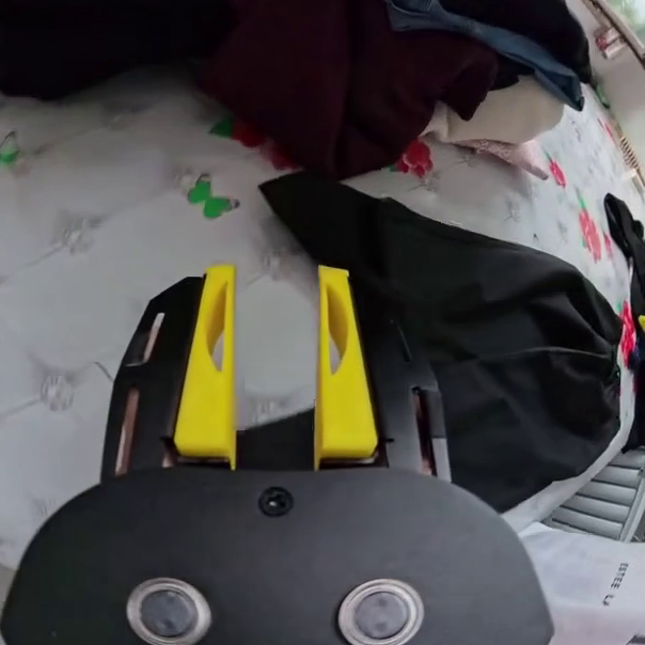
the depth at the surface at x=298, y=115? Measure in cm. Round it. Close to 29cm.
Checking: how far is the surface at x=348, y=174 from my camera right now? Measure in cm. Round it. Close to 35cm.
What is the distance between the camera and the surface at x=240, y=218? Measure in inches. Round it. Maybe 12in.
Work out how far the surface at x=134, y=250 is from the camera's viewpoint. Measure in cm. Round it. I'd estimate 26cm.
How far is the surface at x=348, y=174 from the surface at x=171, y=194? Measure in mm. About 219mm, straight-line.
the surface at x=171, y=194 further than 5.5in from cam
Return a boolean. true
